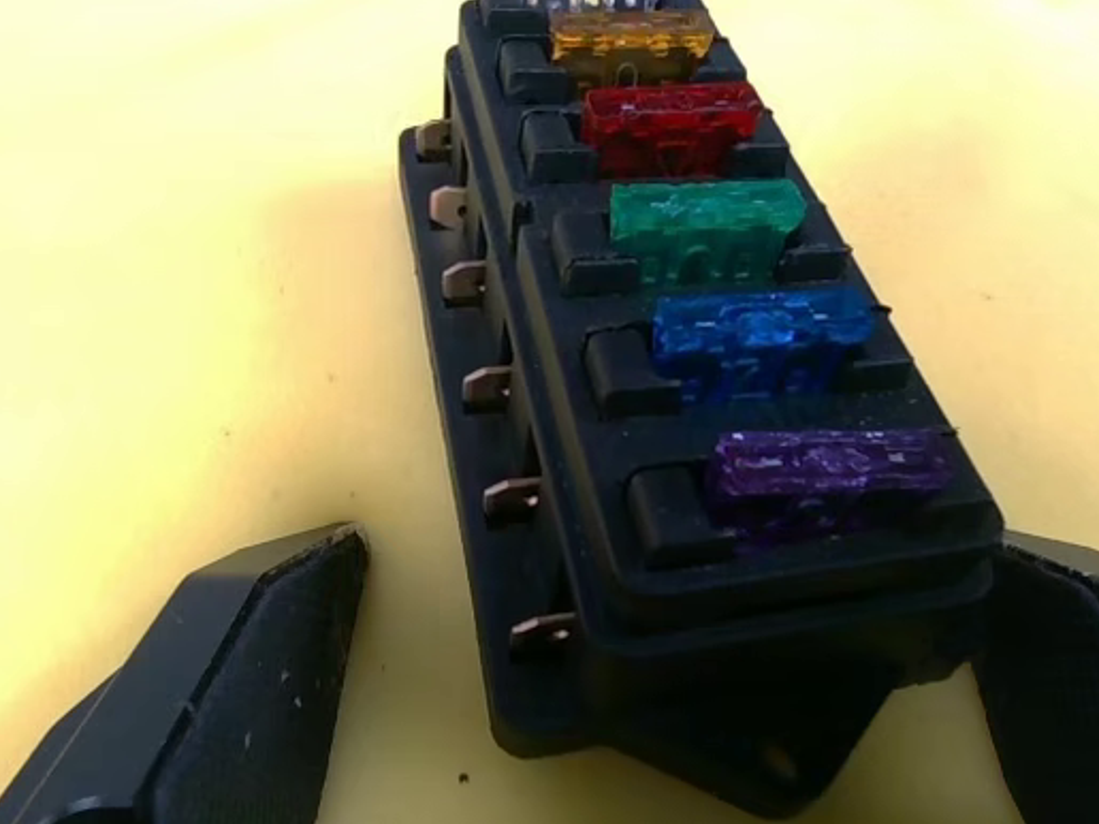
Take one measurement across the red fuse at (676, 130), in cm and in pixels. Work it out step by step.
Real span ≈ 2.1 cm
Opposite edges: (583, 135), (754, 127)
Span in pixels = √((754 - 583)² + (135 - 127)²) = 171 px
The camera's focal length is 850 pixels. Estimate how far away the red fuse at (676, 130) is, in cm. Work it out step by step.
Distance = focal length · real span / span in pixels = 850 · 2.1 / 171 = 10.4 cm
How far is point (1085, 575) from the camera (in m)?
0.076
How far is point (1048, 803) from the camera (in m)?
0.077
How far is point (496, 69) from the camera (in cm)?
11.2
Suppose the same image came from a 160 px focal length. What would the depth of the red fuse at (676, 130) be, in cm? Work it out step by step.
Distance = focal length · real span / span in pixels = 160 · 2.1 / 171 = 2.0 cm
